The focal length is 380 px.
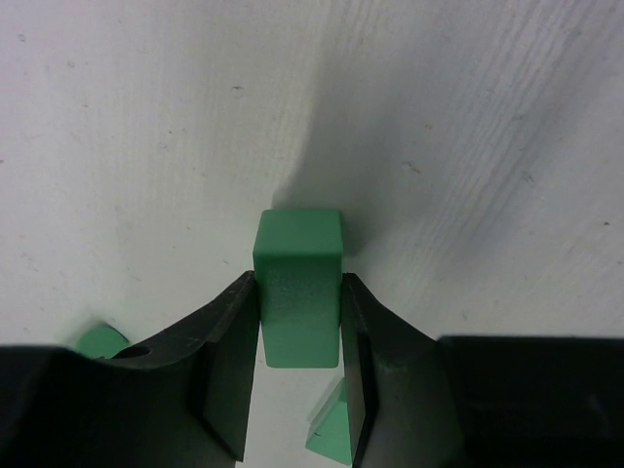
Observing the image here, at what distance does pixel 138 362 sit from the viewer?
0.064 metres

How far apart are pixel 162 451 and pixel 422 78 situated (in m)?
0.116

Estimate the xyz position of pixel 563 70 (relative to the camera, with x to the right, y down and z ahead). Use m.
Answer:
(0.070, -0.048, 0.108)

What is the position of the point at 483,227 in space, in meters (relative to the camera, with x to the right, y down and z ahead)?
(0.060, -0.003, 0.138)

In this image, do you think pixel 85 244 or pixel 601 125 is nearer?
pixel 601 125

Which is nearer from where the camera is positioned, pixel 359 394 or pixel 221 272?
pixel 359 394

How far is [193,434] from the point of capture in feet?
0.238

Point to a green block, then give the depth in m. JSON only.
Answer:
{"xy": [297, 244], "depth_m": 0.131}

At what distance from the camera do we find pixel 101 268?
19.5cm

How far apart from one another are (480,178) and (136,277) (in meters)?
0.166

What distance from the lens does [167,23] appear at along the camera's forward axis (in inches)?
4.83

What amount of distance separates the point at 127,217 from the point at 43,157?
4.2 centimetres

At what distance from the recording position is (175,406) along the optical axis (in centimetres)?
6.4

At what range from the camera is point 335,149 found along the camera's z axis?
0.441 feet

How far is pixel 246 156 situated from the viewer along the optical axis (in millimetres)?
143

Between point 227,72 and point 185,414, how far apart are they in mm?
106

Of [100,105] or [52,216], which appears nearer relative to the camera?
[100,105]

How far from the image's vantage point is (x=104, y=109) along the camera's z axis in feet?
0.471
